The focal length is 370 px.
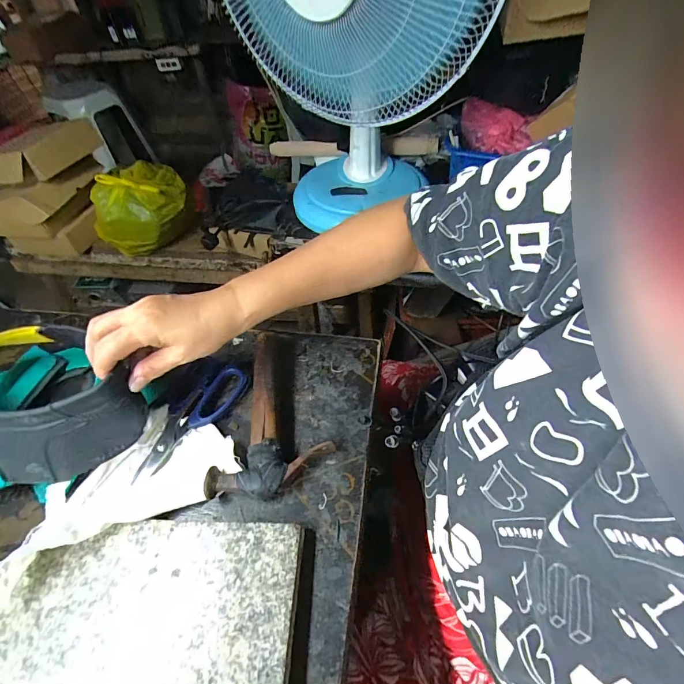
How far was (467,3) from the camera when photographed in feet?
1.353

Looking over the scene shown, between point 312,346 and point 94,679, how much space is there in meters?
0.331

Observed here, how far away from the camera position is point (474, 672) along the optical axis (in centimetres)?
36.3

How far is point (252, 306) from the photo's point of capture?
0.340 m

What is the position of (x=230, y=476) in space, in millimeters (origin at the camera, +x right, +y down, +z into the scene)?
(-103, 125, 340)

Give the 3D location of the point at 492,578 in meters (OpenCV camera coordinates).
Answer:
(0.116, 0.182, 0.283)

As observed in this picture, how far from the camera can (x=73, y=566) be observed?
30.8cm

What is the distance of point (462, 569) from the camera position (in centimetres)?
30.0

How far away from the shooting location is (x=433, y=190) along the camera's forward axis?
1.159 feet

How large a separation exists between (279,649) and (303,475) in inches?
5.12

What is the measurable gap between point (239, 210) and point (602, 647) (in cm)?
93.8

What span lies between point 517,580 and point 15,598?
39.2 centimetres

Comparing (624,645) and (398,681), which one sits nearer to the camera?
(624,645)

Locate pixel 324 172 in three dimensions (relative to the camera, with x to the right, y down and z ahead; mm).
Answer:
(-38, -364, 788)

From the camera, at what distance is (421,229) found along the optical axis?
34.5 cm

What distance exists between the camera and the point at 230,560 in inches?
11.85

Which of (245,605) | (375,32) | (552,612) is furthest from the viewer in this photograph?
(375,32)

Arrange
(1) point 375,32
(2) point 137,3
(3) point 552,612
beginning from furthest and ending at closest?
(2) point 137,3 → (1) point 375,32 → (3) point 552,612

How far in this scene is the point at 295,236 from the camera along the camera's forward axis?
2.440ft

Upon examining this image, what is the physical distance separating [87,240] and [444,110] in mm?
1016

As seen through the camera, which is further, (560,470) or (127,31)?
(127,31)

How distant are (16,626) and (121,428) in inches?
6.21

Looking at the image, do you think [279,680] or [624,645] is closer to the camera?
[624,645]
